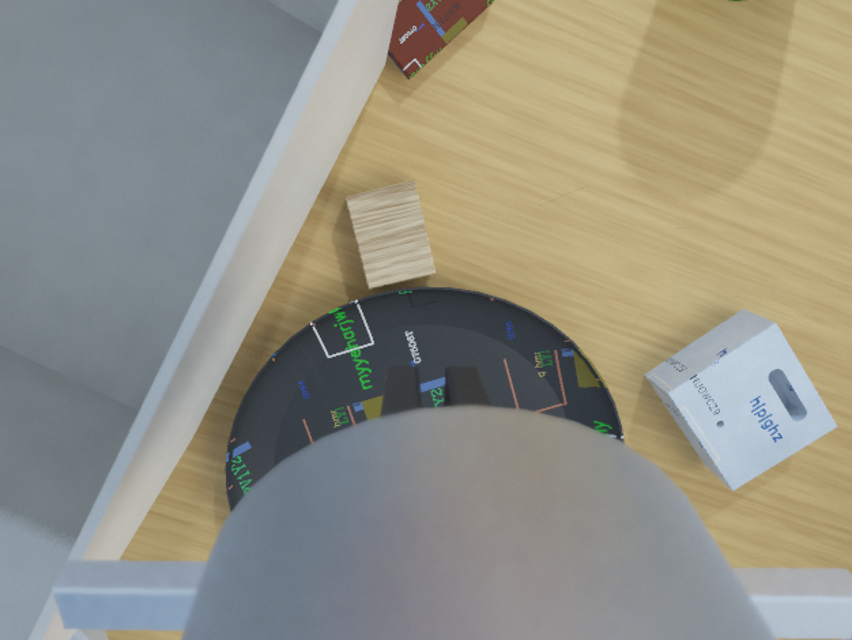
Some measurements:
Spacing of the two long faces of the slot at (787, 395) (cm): 1.0
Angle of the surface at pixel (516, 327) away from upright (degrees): 57
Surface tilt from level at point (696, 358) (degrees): 90
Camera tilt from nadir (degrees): 16
